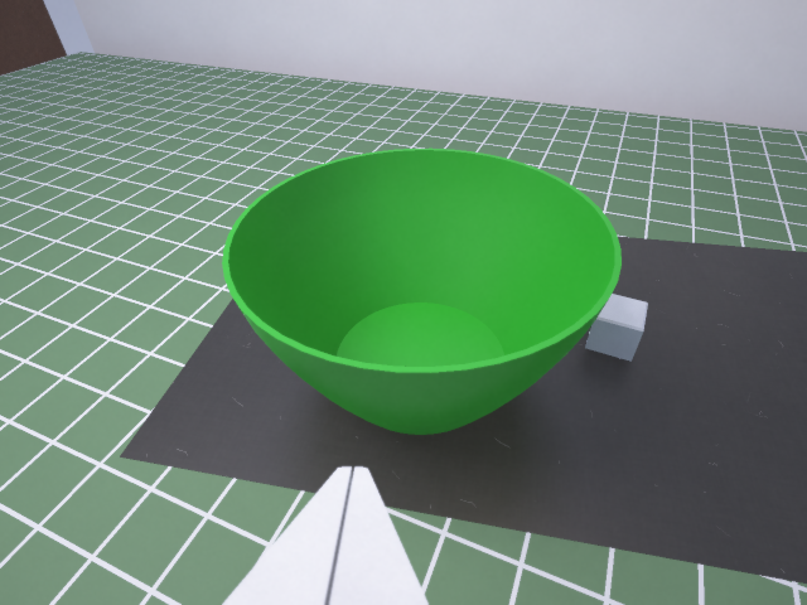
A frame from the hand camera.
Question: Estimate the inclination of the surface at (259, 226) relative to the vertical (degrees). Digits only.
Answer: 11

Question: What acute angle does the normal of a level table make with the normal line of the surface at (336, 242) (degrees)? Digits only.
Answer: 66

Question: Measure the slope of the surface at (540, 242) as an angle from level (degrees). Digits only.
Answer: 69

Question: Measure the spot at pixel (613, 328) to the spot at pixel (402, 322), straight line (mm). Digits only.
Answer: 142

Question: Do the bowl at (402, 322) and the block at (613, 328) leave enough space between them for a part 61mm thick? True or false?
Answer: false

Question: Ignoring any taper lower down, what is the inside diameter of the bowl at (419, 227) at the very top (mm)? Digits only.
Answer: 199

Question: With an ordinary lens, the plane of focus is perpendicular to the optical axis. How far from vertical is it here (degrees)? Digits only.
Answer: 41

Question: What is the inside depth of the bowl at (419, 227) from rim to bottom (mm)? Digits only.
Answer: 102

